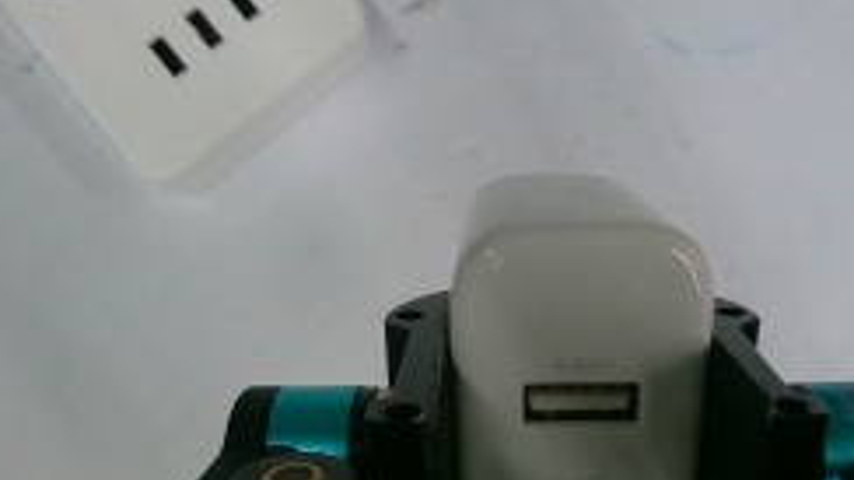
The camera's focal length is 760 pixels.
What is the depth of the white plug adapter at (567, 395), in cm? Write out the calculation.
Real size ≈ 3.0 cm
Opposite edges: (460, 395), (701, 395)
Size in the image = 701 − 460 = 241 px
Distance = focal length × real size / size in the image = 760 × 3.0 / 241 = 9.5 cm
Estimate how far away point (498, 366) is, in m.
0.093
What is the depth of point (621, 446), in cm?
9.6
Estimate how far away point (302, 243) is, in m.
0.266
